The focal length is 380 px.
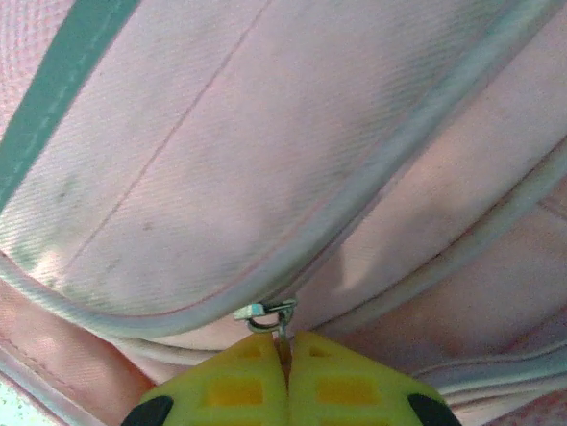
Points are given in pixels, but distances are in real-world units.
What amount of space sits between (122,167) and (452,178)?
0.074m

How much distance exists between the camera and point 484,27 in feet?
0.224

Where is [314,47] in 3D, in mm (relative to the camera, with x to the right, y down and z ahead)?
(6, -33, 74)

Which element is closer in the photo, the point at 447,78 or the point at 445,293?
the point at 447,78

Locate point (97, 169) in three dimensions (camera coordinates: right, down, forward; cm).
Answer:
(-4.5, -1.0, 9.0)

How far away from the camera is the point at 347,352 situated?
0.079 metres

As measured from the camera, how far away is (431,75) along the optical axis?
2.82 inches

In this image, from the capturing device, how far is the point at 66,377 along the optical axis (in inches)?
4.71

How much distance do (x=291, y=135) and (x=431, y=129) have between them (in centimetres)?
2.7

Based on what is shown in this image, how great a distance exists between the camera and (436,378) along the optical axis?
0.304 feet

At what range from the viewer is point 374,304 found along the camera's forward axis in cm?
9.2

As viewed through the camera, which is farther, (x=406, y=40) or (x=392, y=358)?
(x=392, y=358)

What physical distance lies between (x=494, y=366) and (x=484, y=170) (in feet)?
0.156

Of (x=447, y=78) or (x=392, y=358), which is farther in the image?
(x=392, y=358)

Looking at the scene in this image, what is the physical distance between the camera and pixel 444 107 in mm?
70

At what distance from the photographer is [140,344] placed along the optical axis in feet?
0.339

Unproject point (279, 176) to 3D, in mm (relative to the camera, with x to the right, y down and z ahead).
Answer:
(-1, -8, 80)

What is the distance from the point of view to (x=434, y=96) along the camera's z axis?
71mm

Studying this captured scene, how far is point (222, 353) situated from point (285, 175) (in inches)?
1.56

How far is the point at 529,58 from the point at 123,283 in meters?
0.101

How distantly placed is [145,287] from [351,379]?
2.10 inches
